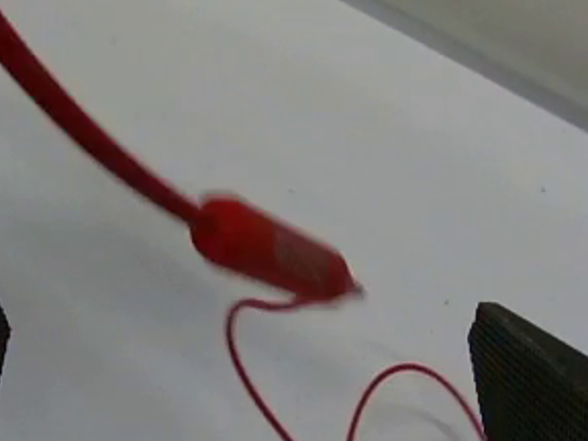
**Question:** whats closer to the camera the surface at column 72, row 393 or the surface at column 454, row 170
Return JSON.
**Answer:** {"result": "surface at column 72, row 393"}

**Question:** What's the camera's distance to the surface at column 180, row 409, in metres? Return JSON.
**Answer:** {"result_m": 0.368}

**Question:** I want to know how far the surface at column 33, row 109 is from the camera. I need it in metres. Return JSON.
**Answer:** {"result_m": 0.454}

